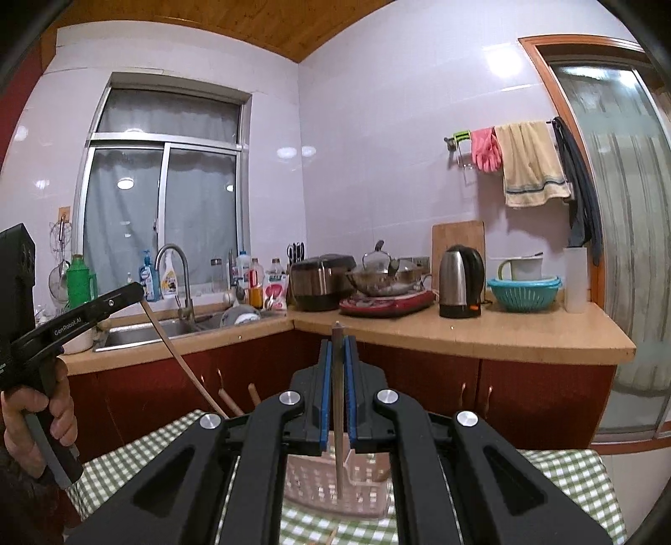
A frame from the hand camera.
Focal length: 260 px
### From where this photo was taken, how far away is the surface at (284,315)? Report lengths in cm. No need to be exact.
Close to 109 centimetres.

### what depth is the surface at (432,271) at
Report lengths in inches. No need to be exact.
I'd estimate 45 inches.

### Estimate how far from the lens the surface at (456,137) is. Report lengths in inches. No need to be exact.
Looks like 36 inches.

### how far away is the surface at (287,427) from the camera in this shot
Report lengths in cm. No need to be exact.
Depth: 7 centimetres.

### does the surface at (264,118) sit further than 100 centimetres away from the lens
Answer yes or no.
yes

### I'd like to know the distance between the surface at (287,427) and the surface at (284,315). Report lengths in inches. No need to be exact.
41 inches

